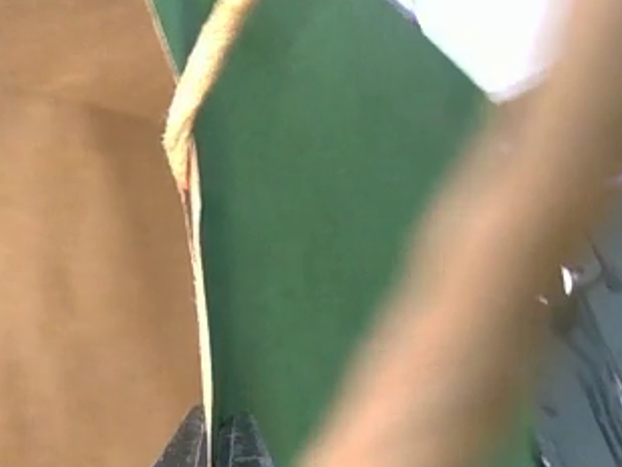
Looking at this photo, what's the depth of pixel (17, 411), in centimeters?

23.5 centimeters

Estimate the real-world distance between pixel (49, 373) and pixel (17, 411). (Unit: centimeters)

1.8 centimeters

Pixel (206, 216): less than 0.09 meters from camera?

no

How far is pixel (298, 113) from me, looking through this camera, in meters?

0.190 meters

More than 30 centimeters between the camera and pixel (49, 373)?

no

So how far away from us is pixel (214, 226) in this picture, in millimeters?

157 millimeters

